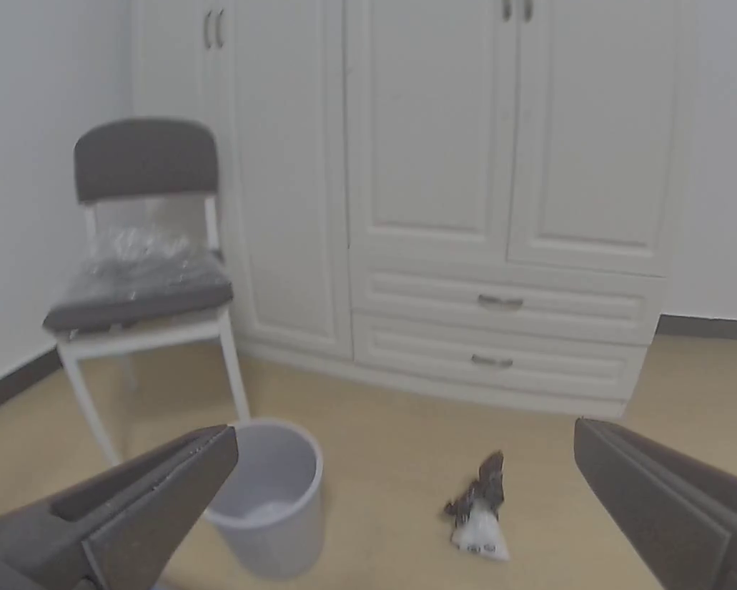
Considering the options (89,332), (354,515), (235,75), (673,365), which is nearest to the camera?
(89,332)

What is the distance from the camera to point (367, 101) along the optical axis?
2.577 feet

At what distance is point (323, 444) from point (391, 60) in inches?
36.92

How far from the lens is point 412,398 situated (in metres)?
1.08

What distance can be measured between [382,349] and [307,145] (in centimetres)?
59.4

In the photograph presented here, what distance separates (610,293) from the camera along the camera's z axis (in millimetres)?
769

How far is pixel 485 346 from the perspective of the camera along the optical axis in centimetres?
94.6

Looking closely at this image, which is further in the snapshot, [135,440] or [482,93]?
[135,440]

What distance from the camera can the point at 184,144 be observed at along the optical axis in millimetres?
879

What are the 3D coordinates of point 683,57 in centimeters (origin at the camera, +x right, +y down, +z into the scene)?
(64.7, -47.0, 50.4)

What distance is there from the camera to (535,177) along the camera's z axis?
0.73 meters

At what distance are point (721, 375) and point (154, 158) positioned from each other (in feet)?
6.42

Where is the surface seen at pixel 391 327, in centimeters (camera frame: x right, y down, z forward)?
(6.3, 9.1, 102.4)

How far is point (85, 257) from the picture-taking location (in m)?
0.75

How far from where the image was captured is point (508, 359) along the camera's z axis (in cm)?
93.9

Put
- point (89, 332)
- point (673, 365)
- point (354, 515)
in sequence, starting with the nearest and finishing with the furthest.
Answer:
1. point (89, 332)
2. point (354, 515)
3. point (673, 365)

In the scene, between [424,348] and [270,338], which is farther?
[270,338]

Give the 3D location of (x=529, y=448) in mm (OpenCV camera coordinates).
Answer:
(401, 399, 871)

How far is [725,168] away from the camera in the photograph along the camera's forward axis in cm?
93.3

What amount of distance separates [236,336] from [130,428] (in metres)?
0.46

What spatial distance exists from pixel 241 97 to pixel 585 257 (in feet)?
3.16

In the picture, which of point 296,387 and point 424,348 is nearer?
point 424,348

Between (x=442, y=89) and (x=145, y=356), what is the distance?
1.30 meters
